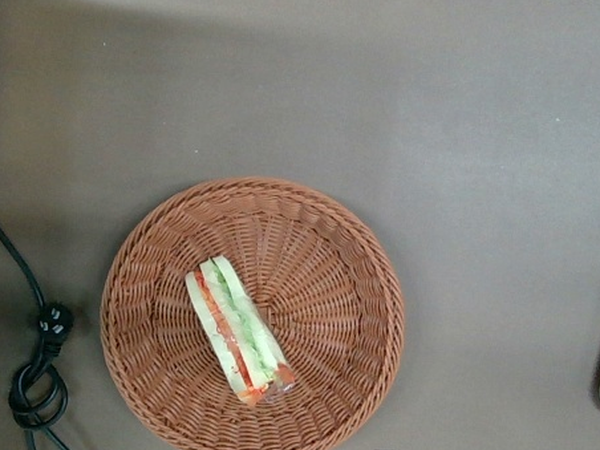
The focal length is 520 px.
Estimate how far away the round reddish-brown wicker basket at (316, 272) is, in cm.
50.1
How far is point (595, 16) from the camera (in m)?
0.510
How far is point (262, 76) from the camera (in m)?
0.514
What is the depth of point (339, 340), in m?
0.539
